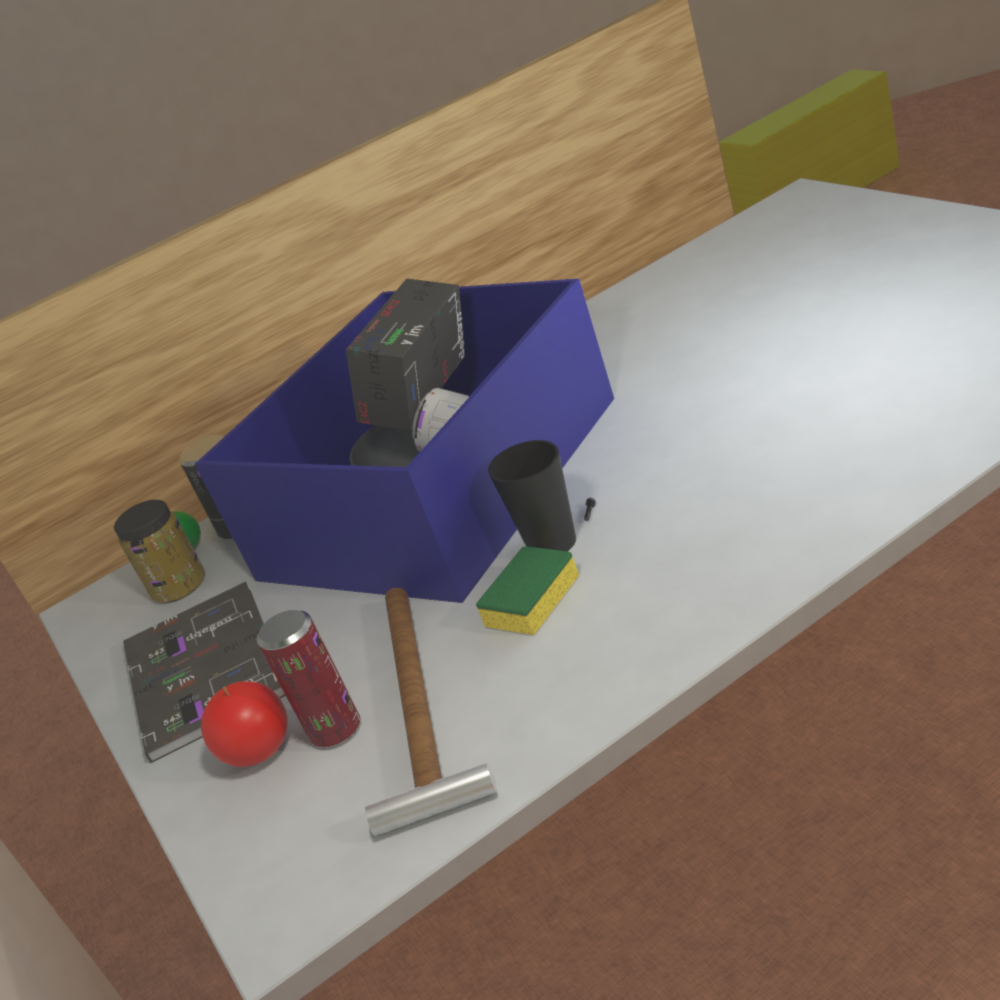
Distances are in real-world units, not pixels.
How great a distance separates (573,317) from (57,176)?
403.1 cm

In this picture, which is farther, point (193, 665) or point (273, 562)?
point (273, 562)

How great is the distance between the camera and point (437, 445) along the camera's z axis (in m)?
1.244

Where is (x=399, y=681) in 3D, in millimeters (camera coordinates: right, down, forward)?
(-97, 175, 1182)

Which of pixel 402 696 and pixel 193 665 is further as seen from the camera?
pixel 193 665

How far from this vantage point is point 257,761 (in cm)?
115.5

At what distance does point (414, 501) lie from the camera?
122.9cm

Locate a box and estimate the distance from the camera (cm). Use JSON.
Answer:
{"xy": [405, 352], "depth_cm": 134.1}

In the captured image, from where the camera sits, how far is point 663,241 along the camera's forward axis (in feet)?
6.969

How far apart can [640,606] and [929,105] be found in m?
3.792

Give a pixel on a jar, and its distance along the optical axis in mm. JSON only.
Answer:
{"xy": [159, 551], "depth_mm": 1433}

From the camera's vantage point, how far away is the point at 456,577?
1.282m

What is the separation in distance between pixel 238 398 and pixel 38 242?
367.6 centimetres

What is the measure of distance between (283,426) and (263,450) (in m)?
0.044

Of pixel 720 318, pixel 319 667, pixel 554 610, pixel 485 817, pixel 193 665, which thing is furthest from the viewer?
pixel 720 318

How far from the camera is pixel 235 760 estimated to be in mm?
1147

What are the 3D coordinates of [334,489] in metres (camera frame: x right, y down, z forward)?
(-0.172, -0.011, 1.278)

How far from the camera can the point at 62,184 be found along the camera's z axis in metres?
4.900

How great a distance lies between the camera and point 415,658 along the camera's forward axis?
120.5 centimetres
